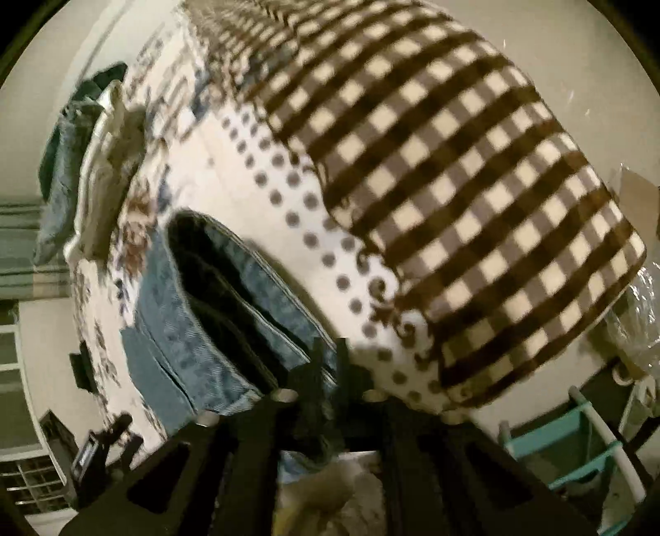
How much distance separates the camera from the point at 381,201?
15.8cm

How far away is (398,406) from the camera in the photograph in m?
0.072

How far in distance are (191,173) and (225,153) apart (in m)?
0.066

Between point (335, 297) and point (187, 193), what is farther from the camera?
point (187, 193)

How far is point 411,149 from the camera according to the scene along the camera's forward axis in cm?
14.4

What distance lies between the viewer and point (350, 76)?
155 mm

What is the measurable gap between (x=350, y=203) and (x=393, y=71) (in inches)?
4.57

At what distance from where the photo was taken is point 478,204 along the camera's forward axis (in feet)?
0.425

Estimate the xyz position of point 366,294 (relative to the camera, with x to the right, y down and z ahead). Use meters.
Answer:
(0.027, 0.010, 0.169)

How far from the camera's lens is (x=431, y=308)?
149 millimetres

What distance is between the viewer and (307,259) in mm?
189

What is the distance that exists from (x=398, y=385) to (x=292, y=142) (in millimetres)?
205

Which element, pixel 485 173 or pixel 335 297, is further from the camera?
pixel 335 297

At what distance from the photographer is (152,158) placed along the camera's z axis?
31.4cm

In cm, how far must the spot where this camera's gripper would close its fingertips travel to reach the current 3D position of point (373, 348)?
5.2

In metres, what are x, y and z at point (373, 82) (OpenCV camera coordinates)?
(0.036, -0.151, 0.148)

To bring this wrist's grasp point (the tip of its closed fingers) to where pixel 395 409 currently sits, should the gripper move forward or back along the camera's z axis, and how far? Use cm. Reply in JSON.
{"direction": "back", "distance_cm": 5.9}

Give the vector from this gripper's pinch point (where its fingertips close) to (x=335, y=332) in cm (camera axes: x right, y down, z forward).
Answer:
(0.5, 0.2, 5.1)

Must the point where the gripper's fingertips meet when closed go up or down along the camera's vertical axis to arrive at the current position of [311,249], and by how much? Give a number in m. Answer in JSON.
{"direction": "up", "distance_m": 0.058}

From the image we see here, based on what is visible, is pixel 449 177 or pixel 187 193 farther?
pixel 187 193

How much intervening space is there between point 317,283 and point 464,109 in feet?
0.549

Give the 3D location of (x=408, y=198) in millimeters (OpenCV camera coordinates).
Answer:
(53, -52, 150)

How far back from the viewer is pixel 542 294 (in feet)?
0.374

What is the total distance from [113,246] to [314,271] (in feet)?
1.717

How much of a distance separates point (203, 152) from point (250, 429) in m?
0.292
